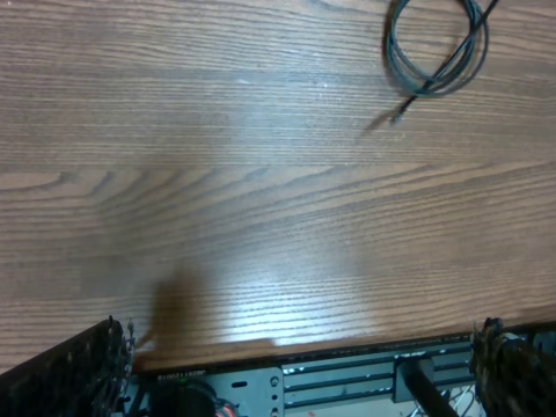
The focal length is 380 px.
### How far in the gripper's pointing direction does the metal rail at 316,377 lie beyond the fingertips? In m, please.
0.212 meters.

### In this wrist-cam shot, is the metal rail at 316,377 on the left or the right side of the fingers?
Right.

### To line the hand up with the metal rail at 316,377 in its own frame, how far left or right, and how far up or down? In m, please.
0.012 meters to the right, 0.267 meters down.

